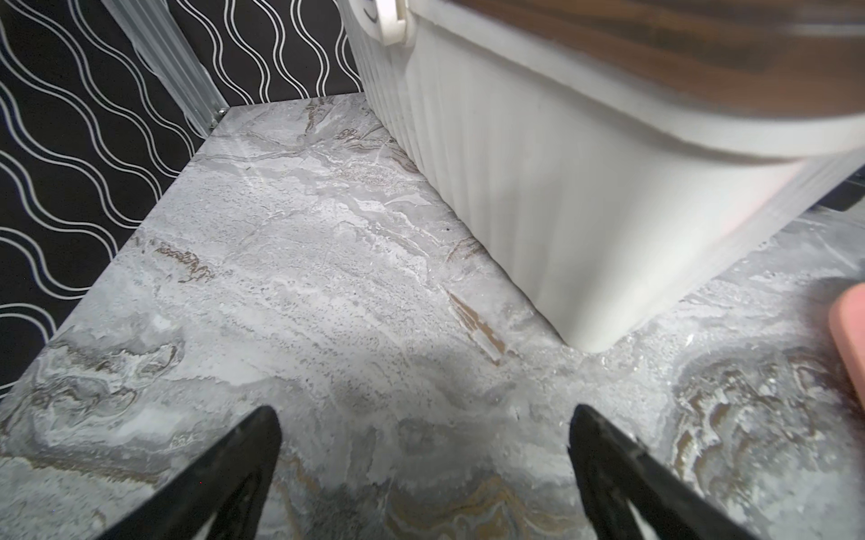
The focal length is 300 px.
Prompt: Current distance from fingertips to the brown lid @ (712, 59)? Reply in plain English.
Response: 106 millimeters, roughly.

